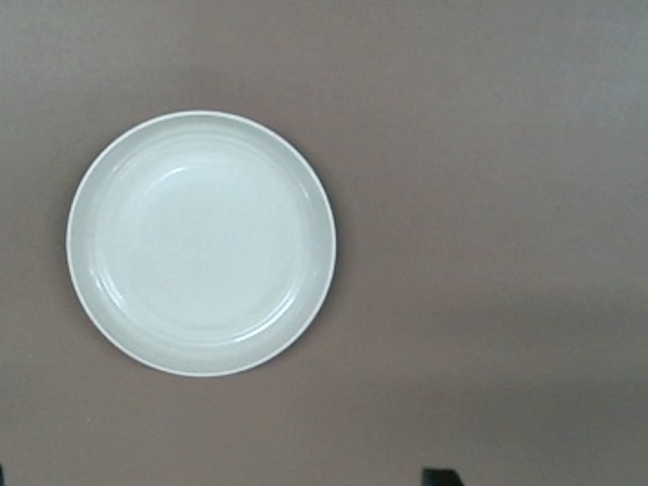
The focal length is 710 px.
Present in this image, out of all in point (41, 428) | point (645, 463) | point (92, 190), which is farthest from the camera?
point (645, 463)

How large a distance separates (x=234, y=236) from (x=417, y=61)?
190 millimetres

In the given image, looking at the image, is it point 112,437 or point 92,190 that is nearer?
point 92,190

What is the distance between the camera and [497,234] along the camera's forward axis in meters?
0.557

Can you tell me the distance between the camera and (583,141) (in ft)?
1.810

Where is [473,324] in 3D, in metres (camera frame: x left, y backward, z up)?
(-0.116, -0.566, -0.063)

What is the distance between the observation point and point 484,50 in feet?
1.758

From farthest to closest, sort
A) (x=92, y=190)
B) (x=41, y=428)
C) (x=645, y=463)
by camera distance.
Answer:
(x=645, y=463) → (x=41, y=428) → (x=92, y=190)

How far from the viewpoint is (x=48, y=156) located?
521 millimetres

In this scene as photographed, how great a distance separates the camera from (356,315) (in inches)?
21.94

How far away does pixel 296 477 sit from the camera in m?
0.573

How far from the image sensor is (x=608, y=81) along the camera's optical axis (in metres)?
0.546

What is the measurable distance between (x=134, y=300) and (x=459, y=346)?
256mm

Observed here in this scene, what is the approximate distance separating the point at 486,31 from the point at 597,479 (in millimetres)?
367

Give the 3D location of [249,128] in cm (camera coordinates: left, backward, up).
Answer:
(5.5, -50.9, 8.3)

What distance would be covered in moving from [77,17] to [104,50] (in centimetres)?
3.1

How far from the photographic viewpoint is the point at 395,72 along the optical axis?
53.3 centimetres

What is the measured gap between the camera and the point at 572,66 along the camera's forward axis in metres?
0.543

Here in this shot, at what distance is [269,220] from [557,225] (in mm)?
222

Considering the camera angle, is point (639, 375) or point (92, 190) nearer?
point (92, 190)

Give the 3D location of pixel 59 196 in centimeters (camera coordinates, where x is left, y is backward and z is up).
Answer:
(20.3, -52.6, 3.6)

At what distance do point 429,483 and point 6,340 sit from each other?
479 millimetres

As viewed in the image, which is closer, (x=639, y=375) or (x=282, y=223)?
(x=282, y=223)
